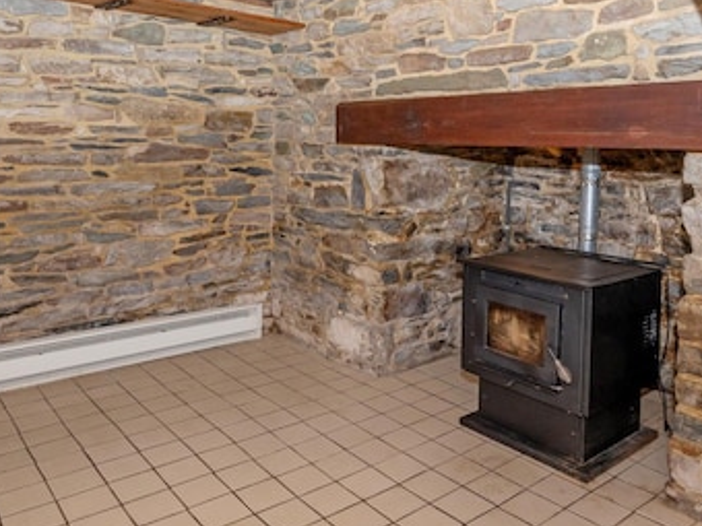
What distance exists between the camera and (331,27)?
3.89 meters

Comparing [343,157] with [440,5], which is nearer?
[440,5]

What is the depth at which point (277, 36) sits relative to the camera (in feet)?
14.4

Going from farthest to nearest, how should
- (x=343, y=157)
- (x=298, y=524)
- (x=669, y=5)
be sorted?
(x=343, y=157) > (x=298, y=524) > (x=669, y=5)

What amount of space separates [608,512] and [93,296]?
124 inches

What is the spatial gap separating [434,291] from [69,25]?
285 centimetres

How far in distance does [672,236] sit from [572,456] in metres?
1.60

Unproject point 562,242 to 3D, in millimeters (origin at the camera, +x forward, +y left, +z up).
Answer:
(4254, -1523, 160)

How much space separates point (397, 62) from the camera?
3.46 meters

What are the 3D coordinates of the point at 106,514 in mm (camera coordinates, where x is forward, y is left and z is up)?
(2677, 950, -965)

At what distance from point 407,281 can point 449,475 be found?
142 cm

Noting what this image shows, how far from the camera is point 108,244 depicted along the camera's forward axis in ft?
13.3

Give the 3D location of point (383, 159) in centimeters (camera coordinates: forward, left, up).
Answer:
(379, -21, 67)

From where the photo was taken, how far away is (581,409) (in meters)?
2.78

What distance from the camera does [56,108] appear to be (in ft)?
12.1

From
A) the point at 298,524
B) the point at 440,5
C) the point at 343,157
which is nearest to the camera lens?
the point at 298,524

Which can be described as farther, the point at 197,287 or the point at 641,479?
the point at 197,287

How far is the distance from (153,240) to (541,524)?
9.55ft

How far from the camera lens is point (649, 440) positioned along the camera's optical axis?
3.12 meters

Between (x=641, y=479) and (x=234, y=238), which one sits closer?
(x=641, y=479)

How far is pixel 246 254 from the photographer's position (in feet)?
15.3

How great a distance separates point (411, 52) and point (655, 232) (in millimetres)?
1919

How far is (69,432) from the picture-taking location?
11.0 feet
